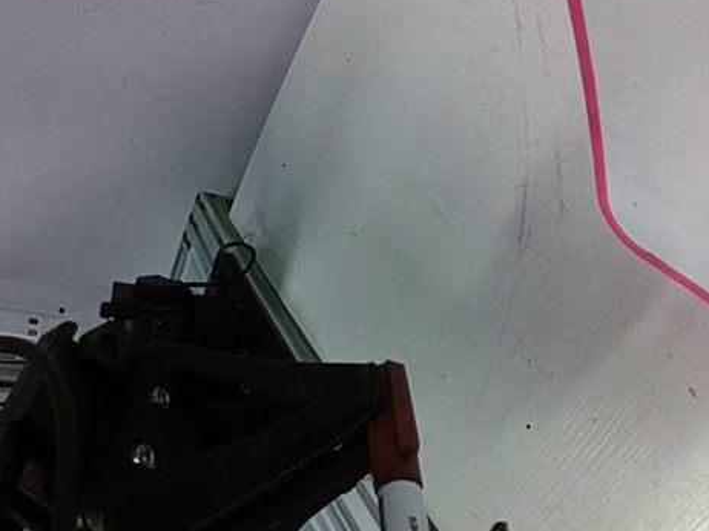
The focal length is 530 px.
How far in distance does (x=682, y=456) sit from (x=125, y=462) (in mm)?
240

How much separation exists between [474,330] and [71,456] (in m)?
0.26

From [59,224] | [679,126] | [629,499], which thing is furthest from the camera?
[59,224]

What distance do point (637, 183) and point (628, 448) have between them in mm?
135

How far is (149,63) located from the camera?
509mm

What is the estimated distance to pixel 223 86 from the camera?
22.15 inches

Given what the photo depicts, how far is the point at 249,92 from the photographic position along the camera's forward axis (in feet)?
1.91

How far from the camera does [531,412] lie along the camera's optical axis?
28.6 cm

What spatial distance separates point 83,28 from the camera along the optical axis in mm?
455

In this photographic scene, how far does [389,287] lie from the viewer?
398 mm

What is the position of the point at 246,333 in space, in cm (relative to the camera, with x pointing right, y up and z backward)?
(-10.9, -6.8, -52.3)

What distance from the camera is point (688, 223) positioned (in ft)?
0.59

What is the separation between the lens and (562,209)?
0.29 metres

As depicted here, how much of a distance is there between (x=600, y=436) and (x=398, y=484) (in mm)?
185

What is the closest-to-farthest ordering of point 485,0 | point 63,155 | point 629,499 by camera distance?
1. point 629,499
2. point 485,0
3. point 63,155

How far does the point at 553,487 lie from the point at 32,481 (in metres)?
0.26

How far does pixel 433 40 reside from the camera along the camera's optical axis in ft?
1.28

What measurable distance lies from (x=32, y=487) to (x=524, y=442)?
0.26 meters

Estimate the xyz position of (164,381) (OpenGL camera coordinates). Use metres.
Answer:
(-0.059, -0.035, -0.153)

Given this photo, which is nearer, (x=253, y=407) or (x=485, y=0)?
(x=253, y=407)

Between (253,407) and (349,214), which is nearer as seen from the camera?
(253,407)

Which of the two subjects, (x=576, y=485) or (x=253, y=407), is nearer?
(x=253, y=407)

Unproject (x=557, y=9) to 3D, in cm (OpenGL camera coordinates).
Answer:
(13.0, 16.7, -29.9)
